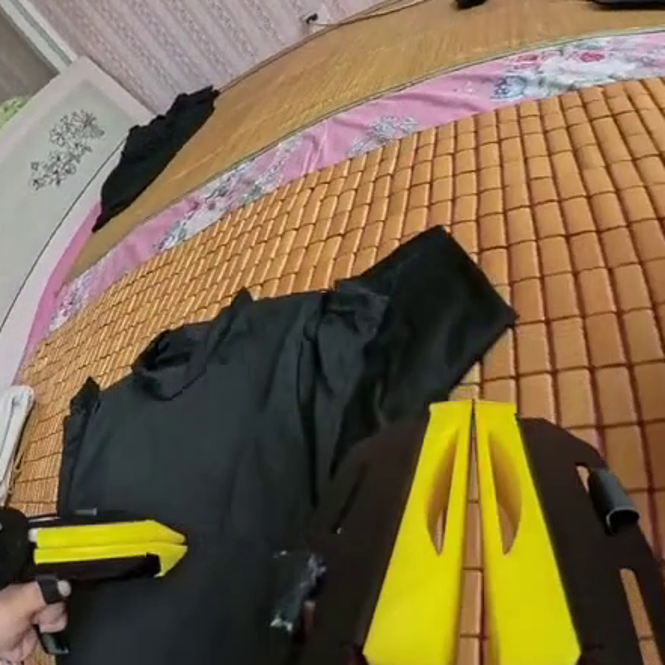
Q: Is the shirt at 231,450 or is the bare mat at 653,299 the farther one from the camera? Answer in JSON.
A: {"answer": "shirt"}
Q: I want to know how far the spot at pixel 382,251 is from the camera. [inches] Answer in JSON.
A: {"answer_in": 15.7}
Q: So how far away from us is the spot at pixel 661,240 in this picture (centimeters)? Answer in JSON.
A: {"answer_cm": 23.7}
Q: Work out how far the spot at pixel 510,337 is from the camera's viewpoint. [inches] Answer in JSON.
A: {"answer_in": 10.6}
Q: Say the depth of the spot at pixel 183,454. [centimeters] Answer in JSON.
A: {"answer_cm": 41.8}
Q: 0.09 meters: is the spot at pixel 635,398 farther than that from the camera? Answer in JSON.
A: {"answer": true}
